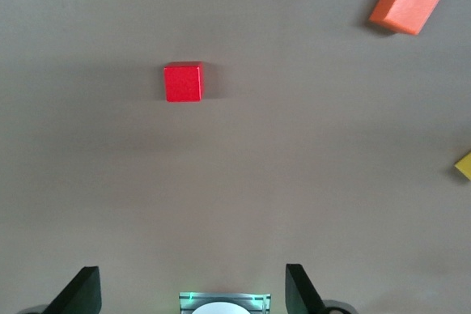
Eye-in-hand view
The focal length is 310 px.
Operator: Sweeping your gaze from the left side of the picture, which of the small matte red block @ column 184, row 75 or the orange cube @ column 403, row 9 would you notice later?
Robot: the orange cube
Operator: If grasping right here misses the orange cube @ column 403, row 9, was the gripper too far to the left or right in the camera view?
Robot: left
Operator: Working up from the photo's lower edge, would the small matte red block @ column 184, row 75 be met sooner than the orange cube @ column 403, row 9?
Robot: yes
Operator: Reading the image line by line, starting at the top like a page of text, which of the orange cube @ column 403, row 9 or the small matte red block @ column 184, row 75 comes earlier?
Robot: the orange cube
